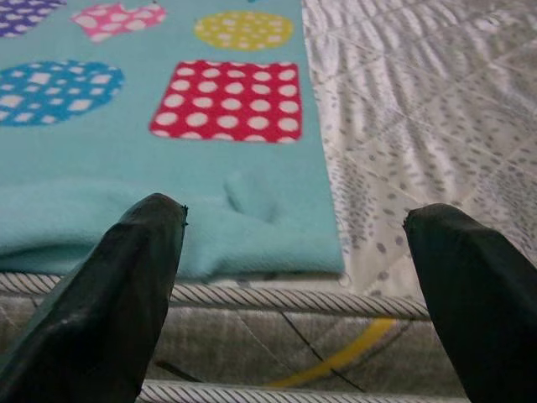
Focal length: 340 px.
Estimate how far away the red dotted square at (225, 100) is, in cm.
33.0
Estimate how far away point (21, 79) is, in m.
0.344
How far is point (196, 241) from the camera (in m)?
0.202
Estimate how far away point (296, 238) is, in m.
0.212
